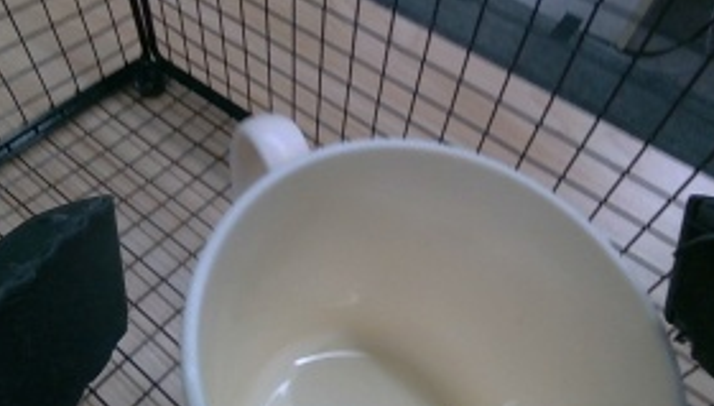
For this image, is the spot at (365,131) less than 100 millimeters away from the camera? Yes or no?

No

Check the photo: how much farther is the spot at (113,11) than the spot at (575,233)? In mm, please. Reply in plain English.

176 millimeters.

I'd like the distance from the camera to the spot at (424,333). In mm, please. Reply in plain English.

It's about 150 millimeters away.

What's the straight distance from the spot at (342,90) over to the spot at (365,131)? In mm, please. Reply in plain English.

About 28 millimeters, straight-line.

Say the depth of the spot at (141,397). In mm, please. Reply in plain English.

That's 172 millimeters.

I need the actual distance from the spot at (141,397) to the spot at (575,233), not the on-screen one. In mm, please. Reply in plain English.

I'd say 137 millimeters.

